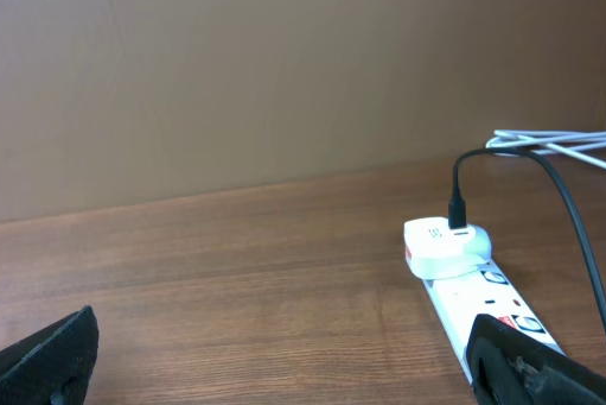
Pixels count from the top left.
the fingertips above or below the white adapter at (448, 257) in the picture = below
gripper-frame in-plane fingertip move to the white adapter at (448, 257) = right by 13.6 cm and down by 11.2 cm
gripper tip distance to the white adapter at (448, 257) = 26.4 cm
